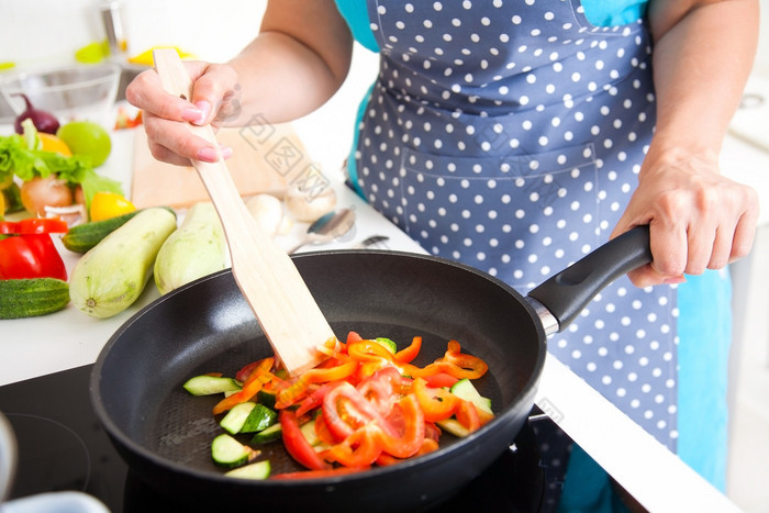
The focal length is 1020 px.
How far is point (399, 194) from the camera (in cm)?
105.5
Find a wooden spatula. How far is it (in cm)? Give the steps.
Pixel: (255, 251)
Endpoints: (158, 51), (310, 367)
Size in pixels = √((310 − 158)² + (367 − 51)²) = 351 px
Physical size ≈ 27.0 cm
Depth = focal length × physical size ÷ size in pixels = 1020 × 27.0 ÷ 351 = 78.5 cm
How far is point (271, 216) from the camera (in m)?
1.030
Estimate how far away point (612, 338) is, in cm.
102.1
